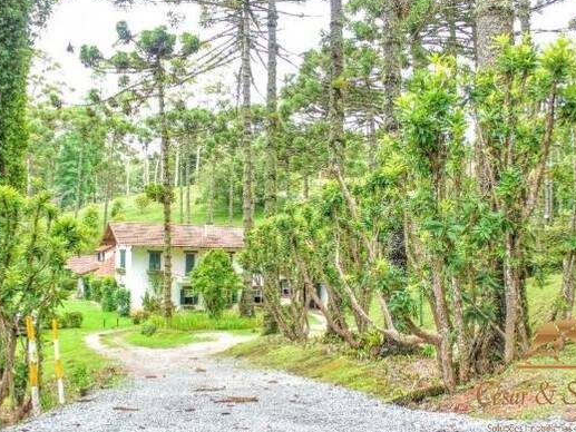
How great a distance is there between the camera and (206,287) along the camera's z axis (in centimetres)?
2189

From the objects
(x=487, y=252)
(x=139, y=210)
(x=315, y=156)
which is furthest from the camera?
(x=139, y=210)

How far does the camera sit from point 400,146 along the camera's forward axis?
629 cm

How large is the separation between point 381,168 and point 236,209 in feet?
156

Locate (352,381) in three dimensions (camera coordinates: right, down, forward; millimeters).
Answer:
(847, 2171, 7705)

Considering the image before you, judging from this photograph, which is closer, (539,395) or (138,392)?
(539,395)

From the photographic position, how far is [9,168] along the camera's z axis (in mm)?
10831

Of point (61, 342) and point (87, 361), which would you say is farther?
point (61, 342)

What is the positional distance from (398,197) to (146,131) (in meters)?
21.4

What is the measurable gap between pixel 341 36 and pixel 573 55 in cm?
642

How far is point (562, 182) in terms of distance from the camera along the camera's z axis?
6.36 m

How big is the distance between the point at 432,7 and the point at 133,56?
10.3 meters

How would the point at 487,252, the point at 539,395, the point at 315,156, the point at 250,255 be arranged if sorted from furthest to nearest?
the point at 315,156 → the point at 250,255 → the point at 487,252 → the point at 539,395

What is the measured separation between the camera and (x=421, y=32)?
59.0 feet

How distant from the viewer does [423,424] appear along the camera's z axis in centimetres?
484

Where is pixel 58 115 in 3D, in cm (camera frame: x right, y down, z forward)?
(-888, -390, 2270)

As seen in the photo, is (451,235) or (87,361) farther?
(87,361)

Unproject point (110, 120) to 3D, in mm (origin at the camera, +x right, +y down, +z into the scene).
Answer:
(-8256, -4439, 27360)

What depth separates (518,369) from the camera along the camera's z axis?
569 cm

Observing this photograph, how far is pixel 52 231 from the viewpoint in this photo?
262 inches

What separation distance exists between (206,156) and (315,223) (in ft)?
128

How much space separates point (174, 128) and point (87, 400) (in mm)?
18217

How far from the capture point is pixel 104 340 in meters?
20.0
